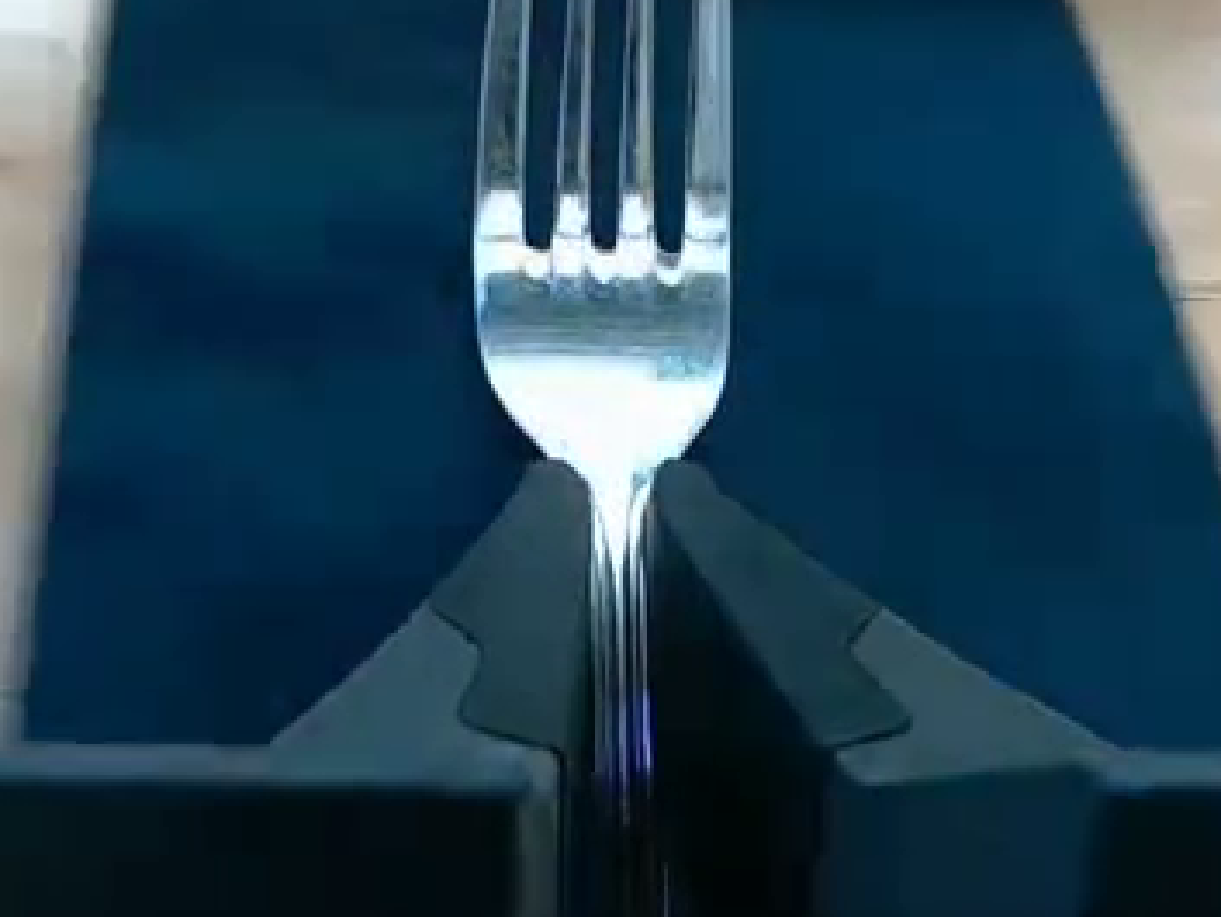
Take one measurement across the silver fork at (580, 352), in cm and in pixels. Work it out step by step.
Actual span ≈ 2.6 cm
Edges: (482, 352), (728, 352)
Apparent span = 728 - 482 = 246 px
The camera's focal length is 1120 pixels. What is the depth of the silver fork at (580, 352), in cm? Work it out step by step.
Depth = focal length · actual span / apparent span = 1120 · 2.6 / 246 = 11.8 cm
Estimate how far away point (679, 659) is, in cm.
8.2
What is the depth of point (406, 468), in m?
0.115
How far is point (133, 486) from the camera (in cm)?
11.3
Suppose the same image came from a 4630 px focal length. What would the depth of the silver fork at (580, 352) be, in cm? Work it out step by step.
Depth = focal length · actual span / apparent span = 4630 · 2.6 / 246 = 48.9 cm
